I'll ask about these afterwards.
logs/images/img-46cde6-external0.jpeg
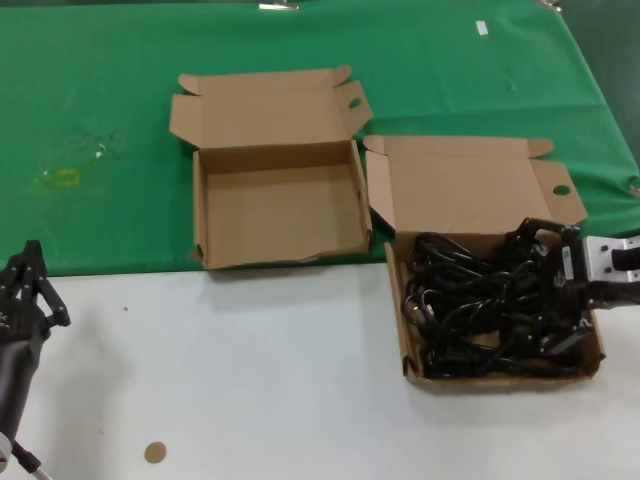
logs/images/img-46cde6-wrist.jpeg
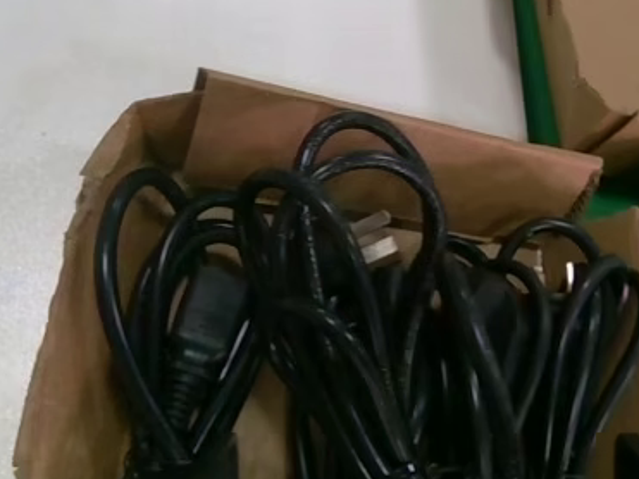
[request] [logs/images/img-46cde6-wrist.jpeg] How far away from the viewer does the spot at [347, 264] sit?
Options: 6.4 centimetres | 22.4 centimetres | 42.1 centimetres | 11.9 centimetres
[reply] 22.4 centimetres
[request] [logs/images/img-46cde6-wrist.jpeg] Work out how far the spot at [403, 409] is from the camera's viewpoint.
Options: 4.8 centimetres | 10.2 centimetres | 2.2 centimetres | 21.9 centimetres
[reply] 21.9 centimetres
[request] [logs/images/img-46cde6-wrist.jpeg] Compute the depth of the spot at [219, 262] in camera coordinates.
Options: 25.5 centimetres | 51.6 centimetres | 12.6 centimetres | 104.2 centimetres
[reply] 25.5 centimetres
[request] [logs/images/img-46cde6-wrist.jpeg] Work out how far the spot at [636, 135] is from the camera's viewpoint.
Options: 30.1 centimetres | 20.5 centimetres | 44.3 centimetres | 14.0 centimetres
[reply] 30.1 centimetres
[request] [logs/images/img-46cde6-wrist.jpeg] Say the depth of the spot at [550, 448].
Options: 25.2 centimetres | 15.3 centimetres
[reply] 25.2 centimetres
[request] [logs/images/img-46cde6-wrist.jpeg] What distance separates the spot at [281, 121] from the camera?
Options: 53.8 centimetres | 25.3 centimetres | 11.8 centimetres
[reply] 25.3 centimetres
